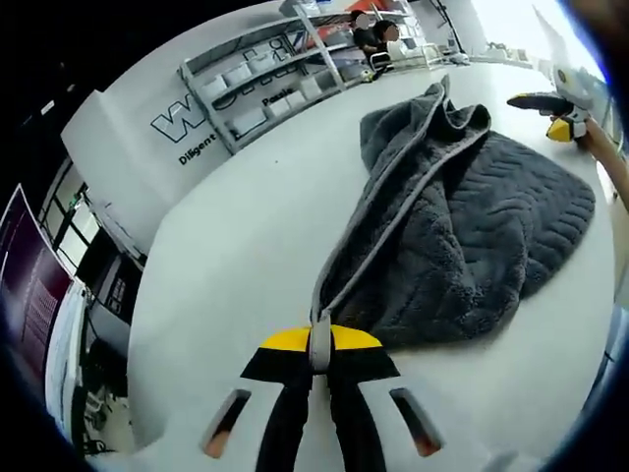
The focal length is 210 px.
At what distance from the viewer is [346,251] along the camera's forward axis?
0.127 metres

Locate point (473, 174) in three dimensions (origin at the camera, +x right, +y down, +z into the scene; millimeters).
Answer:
(144, -57, 149)

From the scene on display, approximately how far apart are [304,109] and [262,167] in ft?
7.664

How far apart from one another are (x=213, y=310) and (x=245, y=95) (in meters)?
2.803

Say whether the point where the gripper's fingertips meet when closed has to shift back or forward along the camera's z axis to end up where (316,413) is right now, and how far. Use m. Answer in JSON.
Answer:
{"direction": "back", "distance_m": 0.031}

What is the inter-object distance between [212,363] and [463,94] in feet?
2.316

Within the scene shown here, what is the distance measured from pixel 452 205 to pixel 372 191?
0.070 m

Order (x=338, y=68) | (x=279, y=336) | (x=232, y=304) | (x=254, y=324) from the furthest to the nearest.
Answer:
(x=338, y=68) > (x=232, y=304) > (x=254, y=324) > (x=279, y=336)

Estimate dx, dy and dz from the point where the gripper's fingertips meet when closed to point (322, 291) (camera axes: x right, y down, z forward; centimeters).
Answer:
(0.5, -1.8, -0.5)

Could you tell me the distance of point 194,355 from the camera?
0.537 ft

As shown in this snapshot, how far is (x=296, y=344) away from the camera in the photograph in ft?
0.285

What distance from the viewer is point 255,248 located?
9.71 inches

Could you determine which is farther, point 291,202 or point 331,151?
point 331,151

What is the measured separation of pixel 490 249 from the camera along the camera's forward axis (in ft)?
0.313

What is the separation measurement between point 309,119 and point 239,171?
0.352 m

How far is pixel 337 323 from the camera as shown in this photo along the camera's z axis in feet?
0.378

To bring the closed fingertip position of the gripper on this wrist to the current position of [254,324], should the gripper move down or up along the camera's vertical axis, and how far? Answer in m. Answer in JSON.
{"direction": "down", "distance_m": 0.027}

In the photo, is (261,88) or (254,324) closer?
(254,324)

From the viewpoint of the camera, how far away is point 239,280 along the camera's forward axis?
0.710 ft

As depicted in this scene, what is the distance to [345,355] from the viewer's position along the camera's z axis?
0.254 ft

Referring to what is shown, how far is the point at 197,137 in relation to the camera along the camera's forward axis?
201.7 centimetres

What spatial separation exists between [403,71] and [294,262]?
143.6 centimetres

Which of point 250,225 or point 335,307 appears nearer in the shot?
point 335,307

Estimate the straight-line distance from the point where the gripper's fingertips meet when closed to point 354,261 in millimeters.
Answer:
43

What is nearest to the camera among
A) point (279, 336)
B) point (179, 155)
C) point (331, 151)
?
point (279, 336)

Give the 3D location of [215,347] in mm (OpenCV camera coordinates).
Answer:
(-99, 108, 162)

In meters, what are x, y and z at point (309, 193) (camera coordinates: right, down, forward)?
(-0.013, -0.058, 0.281)
